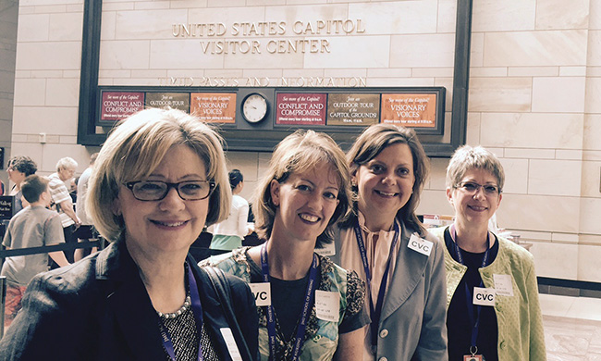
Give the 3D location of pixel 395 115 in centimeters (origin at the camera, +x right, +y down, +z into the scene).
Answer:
(160, -110, 1005)

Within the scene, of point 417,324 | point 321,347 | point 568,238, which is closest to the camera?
point 321,347

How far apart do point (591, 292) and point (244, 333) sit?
9.28m

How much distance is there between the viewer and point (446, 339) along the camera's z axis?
2.68 meters

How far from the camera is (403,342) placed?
258cm

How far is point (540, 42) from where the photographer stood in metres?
9.77

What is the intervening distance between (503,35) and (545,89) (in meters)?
1.14

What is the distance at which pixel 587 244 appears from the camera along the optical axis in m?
9.67

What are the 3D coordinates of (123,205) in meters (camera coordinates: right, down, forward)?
(-0.48, 0.07, 1.63)

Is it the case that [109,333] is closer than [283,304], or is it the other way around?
[109,333]

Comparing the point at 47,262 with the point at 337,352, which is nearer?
the point at 337,352

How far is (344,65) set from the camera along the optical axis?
34.8 ft

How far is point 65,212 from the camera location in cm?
840

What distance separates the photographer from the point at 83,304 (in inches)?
55.6

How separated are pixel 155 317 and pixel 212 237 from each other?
6.19 metres

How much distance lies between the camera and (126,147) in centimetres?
158

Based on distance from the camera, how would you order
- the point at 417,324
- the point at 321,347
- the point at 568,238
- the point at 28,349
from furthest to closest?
1. the point at 568,238
2. the point at 417,324
3. the point at 321,347
4. the point at 28,349

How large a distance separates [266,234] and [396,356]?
2.53 ft

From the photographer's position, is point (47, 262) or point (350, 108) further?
point (350, 108)

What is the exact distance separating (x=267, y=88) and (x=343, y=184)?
854 centimetres

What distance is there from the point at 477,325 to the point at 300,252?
1245 mm

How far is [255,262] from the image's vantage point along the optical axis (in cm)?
224

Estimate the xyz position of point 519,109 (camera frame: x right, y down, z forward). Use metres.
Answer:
(3.61, -1.17, 9.84)
